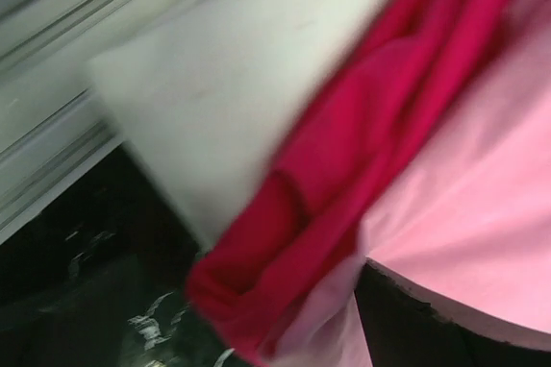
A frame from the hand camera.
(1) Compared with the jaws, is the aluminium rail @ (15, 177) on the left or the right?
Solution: left
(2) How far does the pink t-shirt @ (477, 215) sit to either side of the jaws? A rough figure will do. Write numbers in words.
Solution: four inches to the right
